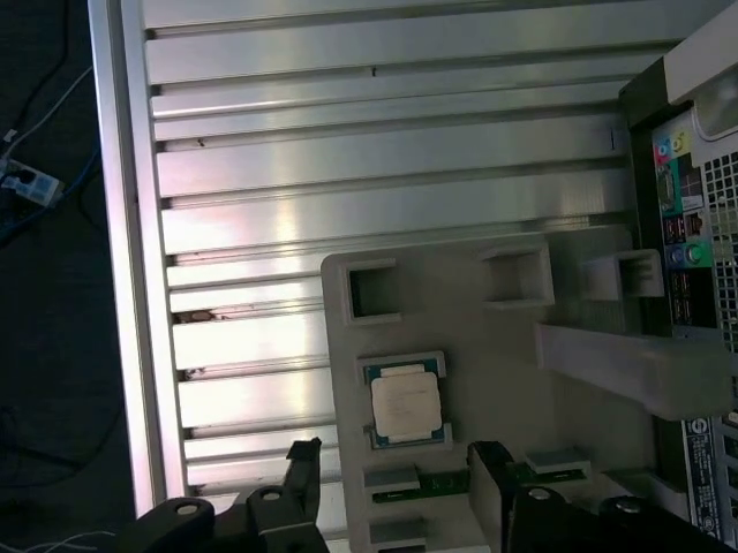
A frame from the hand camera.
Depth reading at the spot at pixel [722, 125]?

24.8cm

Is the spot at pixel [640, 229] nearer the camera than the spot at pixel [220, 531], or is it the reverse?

the spot at pixel [220, 531]

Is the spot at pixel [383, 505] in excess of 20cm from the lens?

yes

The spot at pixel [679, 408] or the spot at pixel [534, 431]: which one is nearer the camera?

the spot at pixel [679, 408]

